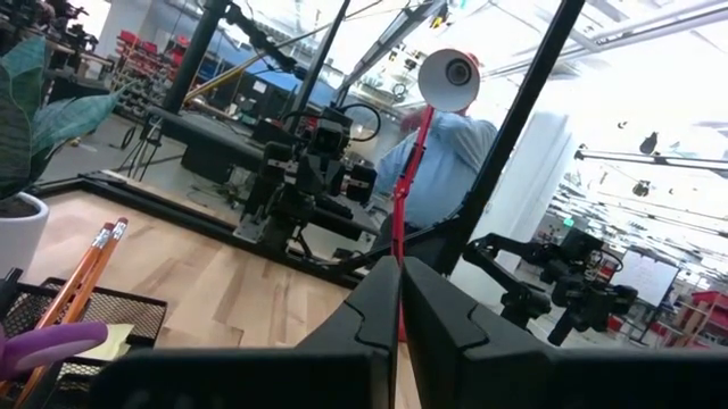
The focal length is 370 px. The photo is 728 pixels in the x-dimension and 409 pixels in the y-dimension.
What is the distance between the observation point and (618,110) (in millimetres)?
3743

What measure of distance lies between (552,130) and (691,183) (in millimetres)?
1404

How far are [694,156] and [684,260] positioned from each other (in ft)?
3.313

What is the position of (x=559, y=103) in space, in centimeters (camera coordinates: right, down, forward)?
(189.9, -104.0, 361.9)

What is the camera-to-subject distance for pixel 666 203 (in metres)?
3.596

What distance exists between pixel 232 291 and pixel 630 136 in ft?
15.074

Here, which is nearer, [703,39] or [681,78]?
[703,39]

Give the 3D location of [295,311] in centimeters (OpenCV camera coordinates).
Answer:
(-9.4, 13.5, 48.1)

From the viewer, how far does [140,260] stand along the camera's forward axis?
43.8cm

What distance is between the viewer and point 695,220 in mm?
3416

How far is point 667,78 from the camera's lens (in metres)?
3.197

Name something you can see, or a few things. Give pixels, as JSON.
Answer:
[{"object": "light blue shirt", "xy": [466, 170]}]

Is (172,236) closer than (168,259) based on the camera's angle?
No

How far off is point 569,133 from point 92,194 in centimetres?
389.0

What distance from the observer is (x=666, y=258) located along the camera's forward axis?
3514 millimetres

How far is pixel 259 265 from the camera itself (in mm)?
561

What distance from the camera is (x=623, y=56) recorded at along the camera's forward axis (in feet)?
10.586

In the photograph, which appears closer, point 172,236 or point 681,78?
point 172,236
